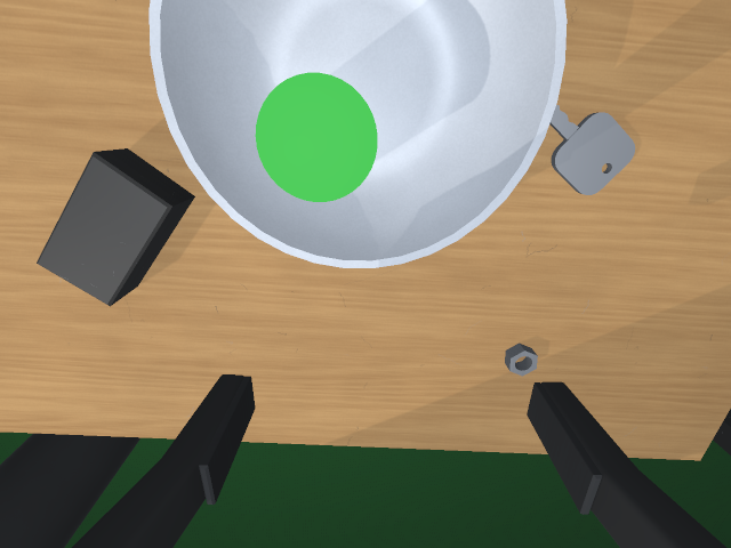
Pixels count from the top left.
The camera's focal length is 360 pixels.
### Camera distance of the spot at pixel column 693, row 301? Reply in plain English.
Close to 170 mm.

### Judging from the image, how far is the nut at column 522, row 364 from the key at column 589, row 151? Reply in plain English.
Just about 100 mm.

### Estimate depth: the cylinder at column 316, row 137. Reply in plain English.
That's 98 mm.

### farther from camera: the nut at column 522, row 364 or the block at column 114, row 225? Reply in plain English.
It's the nut.

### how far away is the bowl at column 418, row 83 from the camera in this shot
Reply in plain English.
The bowl at column 418, row 83 sits about 129 mm away.

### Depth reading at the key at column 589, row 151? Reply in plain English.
I'd estimate 140 mm.

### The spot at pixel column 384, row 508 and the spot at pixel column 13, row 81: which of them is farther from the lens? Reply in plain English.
That's the spot at pixel column 384, row 508.

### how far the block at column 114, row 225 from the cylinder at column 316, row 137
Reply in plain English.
It's about 85 mm.

